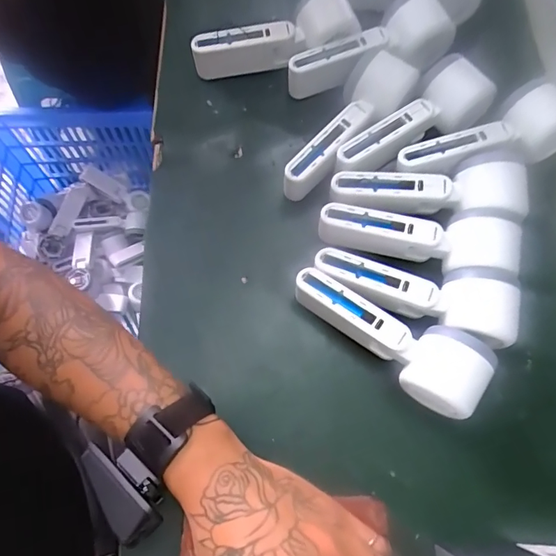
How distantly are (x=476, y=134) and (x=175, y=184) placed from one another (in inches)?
10.87

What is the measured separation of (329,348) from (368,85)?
247mm

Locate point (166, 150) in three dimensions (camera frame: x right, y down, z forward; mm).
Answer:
(-110, -125, 441)

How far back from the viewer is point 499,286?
13.91 inches

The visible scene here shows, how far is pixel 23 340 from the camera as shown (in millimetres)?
308

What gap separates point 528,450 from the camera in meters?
0.366

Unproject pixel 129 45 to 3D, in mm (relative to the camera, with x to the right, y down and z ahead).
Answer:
(-346, -538, 1041)

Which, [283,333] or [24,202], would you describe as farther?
[24,202]

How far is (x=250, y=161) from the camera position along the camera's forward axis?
17.67 inches

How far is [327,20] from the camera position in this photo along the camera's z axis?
1.447 feet

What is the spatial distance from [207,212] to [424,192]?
0.646ft

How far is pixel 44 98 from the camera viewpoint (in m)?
0.820

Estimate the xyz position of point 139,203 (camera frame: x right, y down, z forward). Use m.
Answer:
(-0.300, -0.159, 0.952)

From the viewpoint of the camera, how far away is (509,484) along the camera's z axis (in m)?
0.355

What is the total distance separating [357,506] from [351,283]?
0.168 m

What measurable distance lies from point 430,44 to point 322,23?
110 millimetres

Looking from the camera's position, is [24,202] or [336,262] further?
[24,202]

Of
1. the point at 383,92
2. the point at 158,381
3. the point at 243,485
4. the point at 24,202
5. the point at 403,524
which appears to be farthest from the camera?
the point at 24,202

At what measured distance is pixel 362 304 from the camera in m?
0.361

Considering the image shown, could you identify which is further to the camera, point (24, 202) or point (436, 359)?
point (24, 202)

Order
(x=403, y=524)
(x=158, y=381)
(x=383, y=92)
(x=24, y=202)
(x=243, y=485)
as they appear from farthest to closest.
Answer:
1. (x=24, y=202)
2. (x=383, y=92)
3. (x=403, y=524)
4. (x=158, y=381)
5. (x=243, y=485)

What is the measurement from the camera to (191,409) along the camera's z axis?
0.304 m

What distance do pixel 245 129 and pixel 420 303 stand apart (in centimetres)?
24.2
